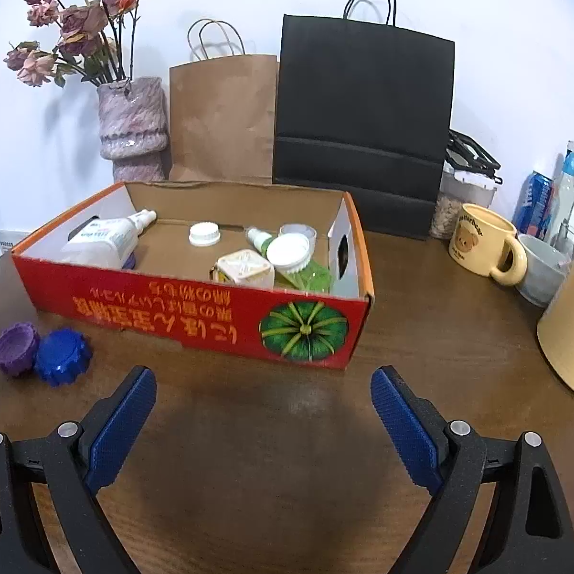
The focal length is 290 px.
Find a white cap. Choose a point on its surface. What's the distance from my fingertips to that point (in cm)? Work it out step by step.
Where the fingertips would meet: at (266, 366), depth ≈ 12.9 cm
White cap: at (204, 234), depth ≈ 35.2 cm
Ahead = object depth − fingertip depth = 35.2 − 12.9 = 22.3 cm
Right of the fingertips ≈ -7.4 cm
Down from the fingertips ≈ -9.9 cm
Total distance = √(ahead² + right² + down²) = √(22.3² + (-7.4)² + (-9.9)²) = 25.5 cm
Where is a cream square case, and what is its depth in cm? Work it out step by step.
Position in the image: (245, 268)
Edge pixels: (215, 264), (274, 271)
Apparent size = √((274 − 215)² + (271 − 264)²) = 59 px
True size ≈ 5.4 cm
Distance = focal length × true size / apparent size = 290 × 5.4 / 59 = 26.5 cm
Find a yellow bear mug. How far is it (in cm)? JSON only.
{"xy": [483, 249], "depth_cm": 31.0}
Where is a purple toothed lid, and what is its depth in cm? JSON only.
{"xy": [14, 342], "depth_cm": 18.7}
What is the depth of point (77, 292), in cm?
21.0
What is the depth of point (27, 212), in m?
0.72
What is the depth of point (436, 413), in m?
0.07
